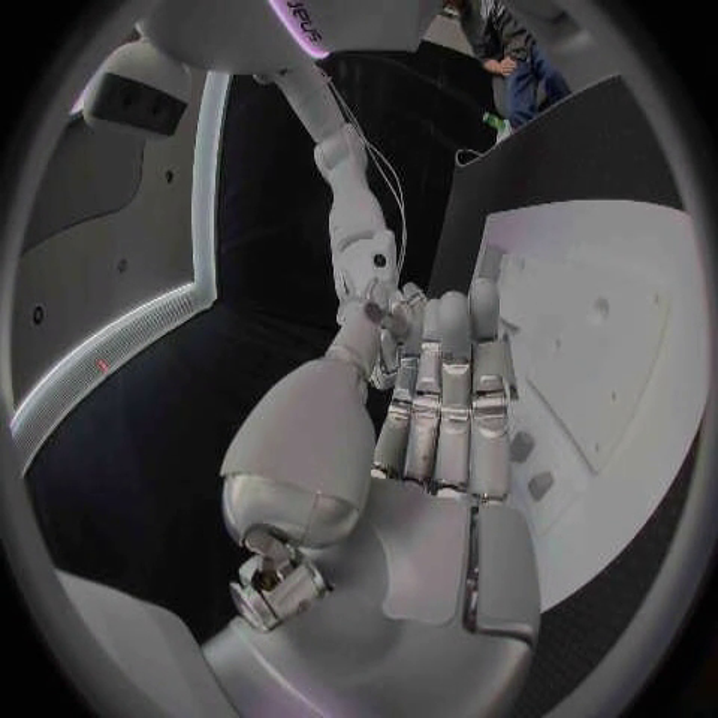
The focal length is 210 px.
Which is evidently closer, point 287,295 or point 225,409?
point 225,409

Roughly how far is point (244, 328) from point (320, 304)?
751 millimetres

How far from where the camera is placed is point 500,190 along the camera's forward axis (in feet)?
0.922

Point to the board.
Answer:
(599, 344)

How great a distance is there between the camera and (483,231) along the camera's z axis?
0.350 meters

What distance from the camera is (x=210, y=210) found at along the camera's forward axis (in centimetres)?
138.3

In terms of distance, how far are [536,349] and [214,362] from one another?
1691 millimetres

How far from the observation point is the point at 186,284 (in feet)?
4.861

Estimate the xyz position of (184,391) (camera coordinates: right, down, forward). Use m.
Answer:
(-1.137, 0.157, 1.029)

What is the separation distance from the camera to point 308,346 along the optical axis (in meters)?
1.698

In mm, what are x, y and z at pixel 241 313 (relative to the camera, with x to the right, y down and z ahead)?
(-1254, -396, 1917)

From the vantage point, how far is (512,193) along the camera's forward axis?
24.2cm

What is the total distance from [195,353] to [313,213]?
1.241 m

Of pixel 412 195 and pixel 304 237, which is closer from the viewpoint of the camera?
pixel 412 195

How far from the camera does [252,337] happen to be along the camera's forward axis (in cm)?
163.9

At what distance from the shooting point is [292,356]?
1.547 meters

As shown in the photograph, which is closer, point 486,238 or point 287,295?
point 486,238

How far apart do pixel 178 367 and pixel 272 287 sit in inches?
38.01
